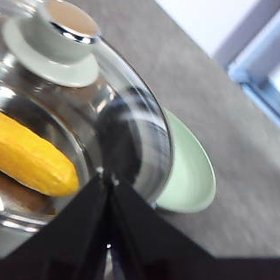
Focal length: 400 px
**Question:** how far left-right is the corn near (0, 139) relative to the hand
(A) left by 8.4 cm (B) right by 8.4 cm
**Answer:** (A)

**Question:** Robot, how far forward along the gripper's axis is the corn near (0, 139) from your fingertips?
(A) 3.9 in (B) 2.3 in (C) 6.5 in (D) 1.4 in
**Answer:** (C)

